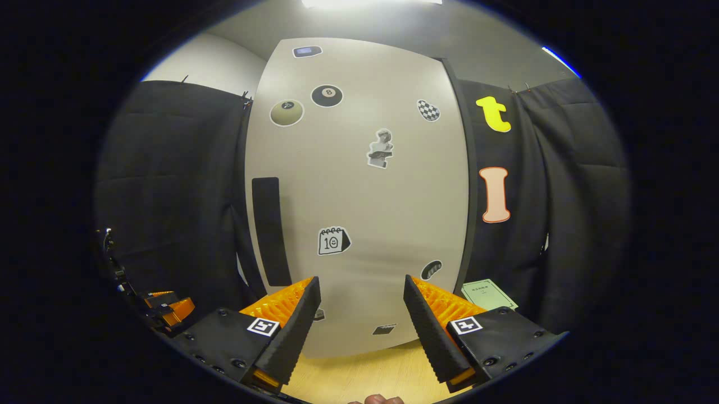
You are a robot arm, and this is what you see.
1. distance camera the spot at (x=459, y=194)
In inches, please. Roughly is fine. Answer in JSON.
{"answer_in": 11}
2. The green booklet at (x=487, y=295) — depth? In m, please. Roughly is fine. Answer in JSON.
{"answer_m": 0.48}
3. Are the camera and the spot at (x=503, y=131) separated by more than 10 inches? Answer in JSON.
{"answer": true}
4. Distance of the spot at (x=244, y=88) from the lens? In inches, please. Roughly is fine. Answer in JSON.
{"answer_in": 34}
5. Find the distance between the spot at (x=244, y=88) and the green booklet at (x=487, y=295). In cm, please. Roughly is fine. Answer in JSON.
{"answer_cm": 203}
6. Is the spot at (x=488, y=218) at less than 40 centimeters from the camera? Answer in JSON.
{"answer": false}
